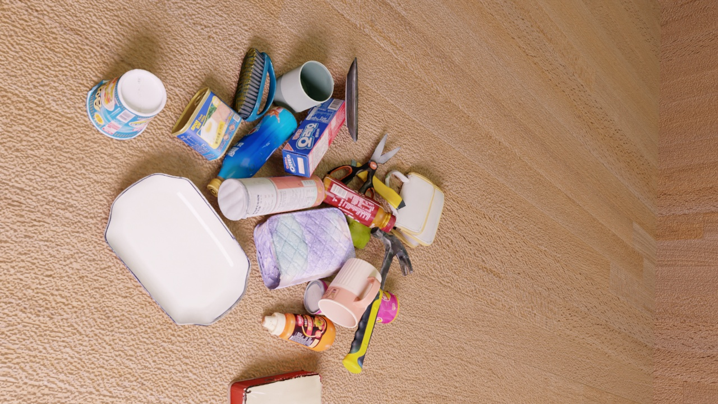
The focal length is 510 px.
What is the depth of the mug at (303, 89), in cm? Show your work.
Endpoints: (274, 102), (330, 72)
True span ≈ 12.6 cm
Apparent span = √((330 − 274)² + (102 − 72)²) = 64 px
Distance = focal length × true span ÷ apparent span = 510 × 12.6 ÷ 64 = 100.4 cm
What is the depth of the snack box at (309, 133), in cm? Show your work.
Endpoints: (337, 99), (289, 173)
True span ≈ 17.6 cm
Apparent span = √((337 − 289)² + (173 − 99)²) = 88 px
Distance = focal length × true span ÷ apparent span = 510 × 17.6 ÷ 88 = 102.0 cm
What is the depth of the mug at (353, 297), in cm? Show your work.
Endpoints: (370, 264), (332, 322)
True span ≈ 13.0 cm
Apparent span = √((370 − 332)² + (322 − 264)²) = 69 px
Distance = focal length × true span ÷ apparent span = 510 × 13.0 ÷ 69 = 96.1 cm
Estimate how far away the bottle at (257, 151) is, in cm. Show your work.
Endpoints: (210, 192), (291, 112)
True span ≈ 21.0 cm
Apparent span = √((291 − 210)² + (192 − 112)²) = 114 px
Distance = focal length × true span ÷ apparent span = 510 × 21.0 ÷ 114 = 93.9 cm
